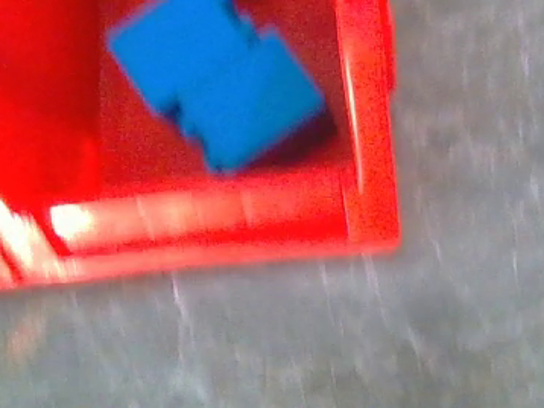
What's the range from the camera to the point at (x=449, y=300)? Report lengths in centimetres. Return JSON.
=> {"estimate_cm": 19.6}
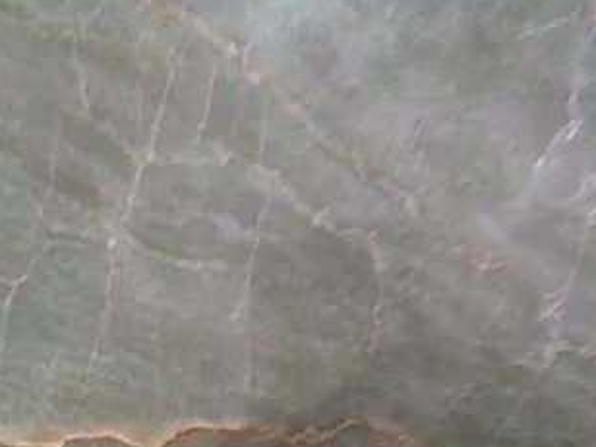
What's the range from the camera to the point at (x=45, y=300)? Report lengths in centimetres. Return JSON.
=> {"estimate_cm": 13.0}
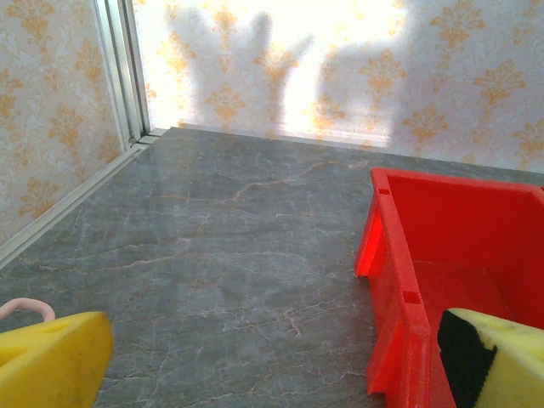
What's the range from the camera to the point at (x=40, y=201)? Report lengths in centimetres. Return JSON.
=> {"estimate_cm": 38.5}
